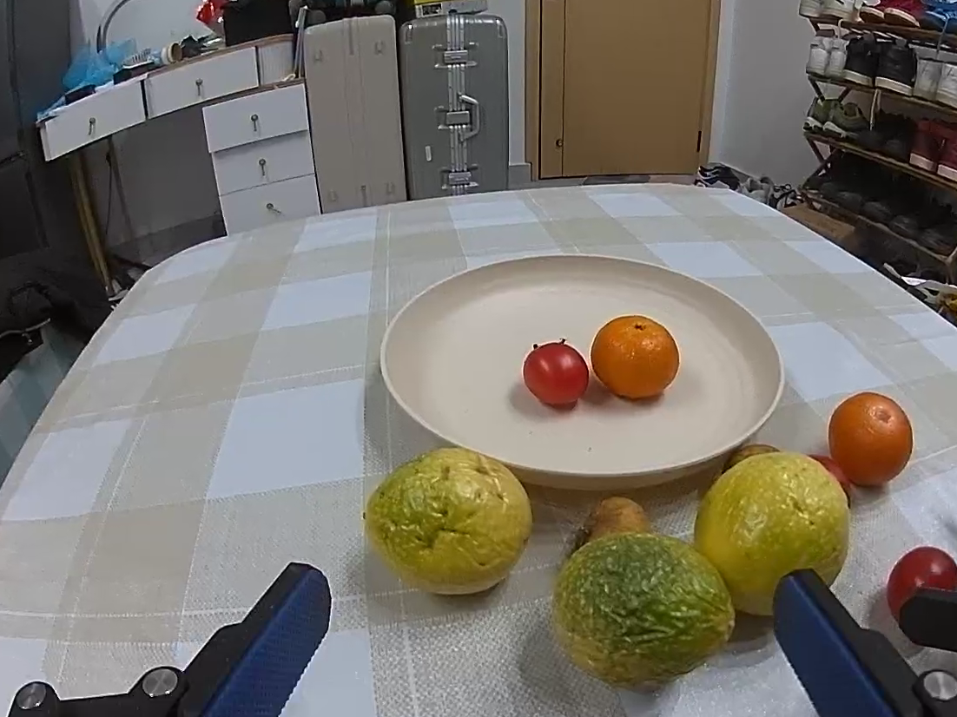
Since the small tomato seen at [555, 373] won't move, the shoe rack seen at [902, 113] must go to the left in the image to meet it.
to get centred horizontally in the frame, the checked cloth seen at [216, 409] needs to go right.
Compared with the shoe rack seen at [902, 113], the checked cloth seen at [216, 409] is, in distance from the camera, closer.
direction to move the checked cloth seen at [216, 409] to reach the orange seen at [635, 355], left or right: right
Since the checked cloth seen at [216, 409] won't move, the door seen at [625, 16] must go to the left in the image to meet it.
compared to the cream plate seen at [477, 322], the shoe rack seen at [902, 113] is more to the right in this shot.
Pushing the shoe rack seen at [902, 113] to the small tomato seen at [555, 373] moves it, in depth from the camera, closer
